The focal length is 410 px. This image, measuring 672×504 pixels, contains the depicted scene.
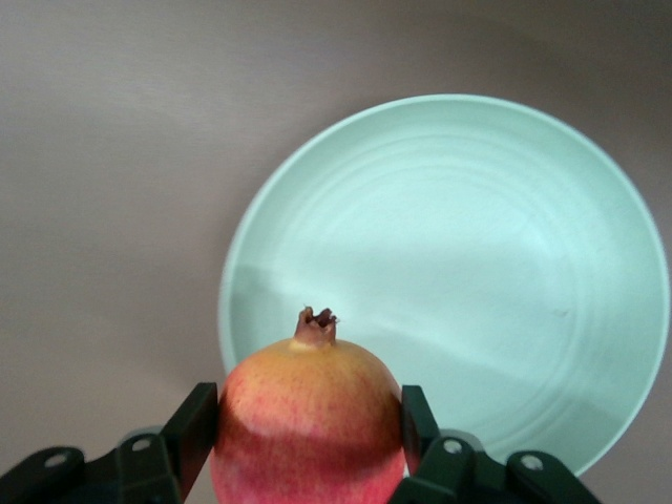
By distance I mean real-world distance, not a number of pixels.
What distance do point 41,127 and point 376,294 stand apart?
8.23 inches

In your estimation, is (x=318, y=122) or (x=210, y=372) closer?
(x=318, y=122)

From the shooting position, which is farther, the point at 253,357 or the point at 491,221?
the point at 491,221

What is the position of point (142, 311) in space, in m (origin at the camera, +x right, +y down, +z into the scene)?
(-0.115, 0.034, 0.238)

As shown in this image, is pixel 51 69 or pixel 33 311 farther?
pixel 33 311

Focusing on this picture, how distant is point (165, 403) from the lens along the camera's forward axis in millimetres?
246

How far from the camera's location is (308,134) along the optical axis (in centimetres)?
22.1

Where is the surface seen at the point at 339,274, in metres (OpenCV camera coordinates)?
(0.001, 0.012, 0.227)

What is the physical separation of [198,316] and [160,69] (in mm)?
138

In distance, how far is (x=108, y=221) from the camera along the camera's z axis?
23.1 centimetres

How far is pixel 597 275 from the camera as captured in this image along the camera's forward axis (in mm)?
218

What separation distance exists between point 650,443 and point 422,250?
0.180m

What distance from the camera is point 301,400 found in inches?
5.12

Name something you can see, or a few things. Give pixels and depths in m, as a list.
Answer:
- plate (492, 274): 0.225 m
- pomegranate (307, 420): 0.126 m

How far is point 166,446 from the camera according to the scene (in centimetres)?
11.4

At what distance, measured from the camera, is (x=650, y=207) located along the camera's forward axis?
0.220 m

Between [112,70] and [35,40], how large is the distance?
0.044m

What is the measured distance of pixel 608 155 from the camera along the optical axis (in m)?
0.217
